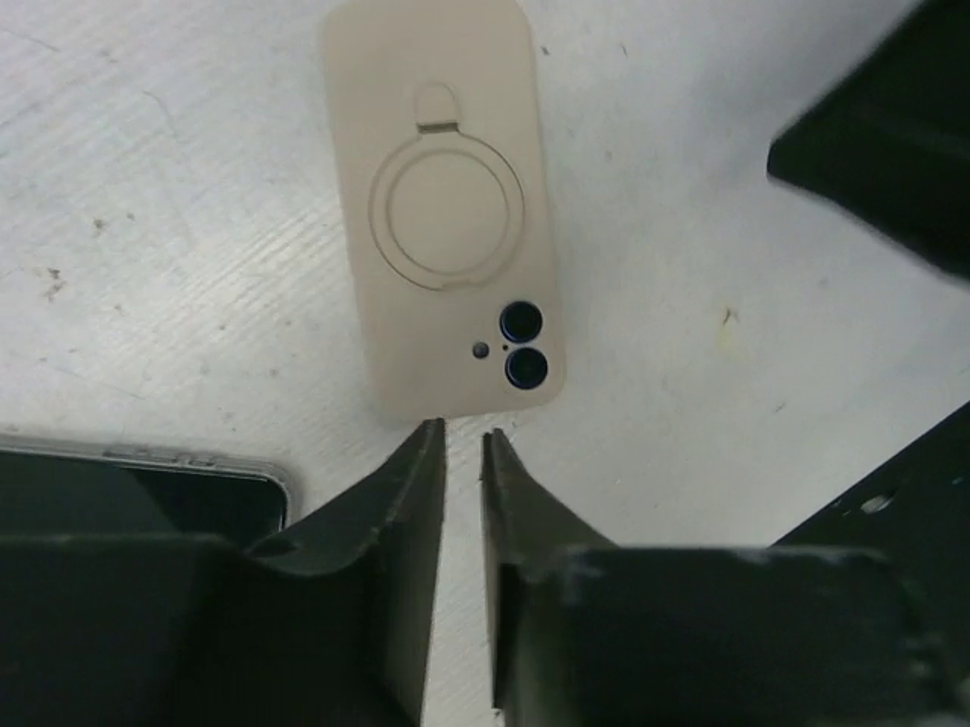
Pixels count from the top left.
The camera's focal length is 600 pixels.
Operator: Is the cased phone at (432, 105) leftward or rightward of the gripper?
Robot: Left.
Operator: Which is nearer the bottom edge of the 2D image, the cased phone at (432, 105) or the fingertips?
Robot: The fingertips.
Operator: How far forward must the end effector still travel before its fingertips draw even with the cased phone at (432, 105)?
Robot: 5.3 in.
